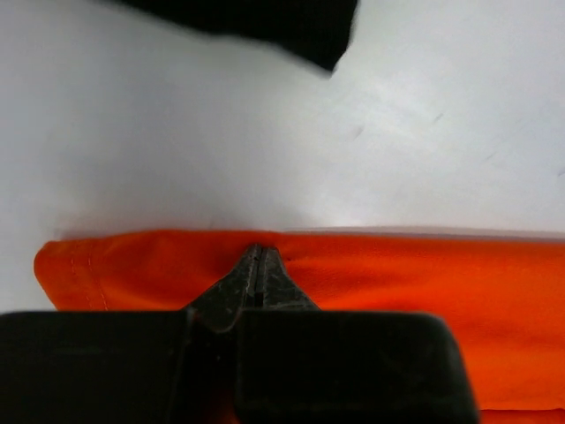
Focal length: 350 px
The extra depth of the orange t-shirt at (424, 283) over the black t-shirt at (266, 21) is 4.0 cm.
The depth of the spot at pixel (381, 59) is 12.2 cm.
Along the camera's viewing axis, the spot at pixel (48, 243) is 14.3 cm out.
